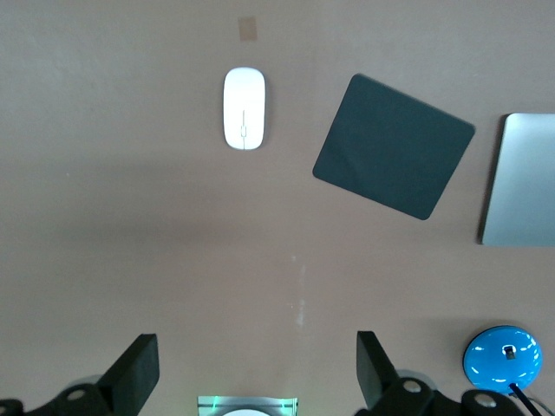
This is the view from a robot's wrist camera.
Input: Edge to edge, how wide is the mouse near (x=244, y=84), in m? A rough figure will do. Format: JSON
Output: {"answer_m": 0.06}
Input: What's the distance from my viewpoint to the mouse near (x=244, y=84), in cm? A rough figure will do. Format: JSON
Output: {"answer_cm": 47}
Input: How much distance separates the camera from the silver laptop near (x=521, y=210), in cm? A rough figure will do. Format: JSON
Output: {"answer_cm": 53}
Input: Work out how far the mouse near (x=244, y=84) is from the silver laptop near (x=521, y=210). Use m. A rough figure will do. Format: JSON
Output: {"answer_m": 0.47}
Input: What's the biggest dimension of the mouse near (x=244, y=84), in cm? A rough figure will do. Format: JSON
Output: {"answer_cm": 11}
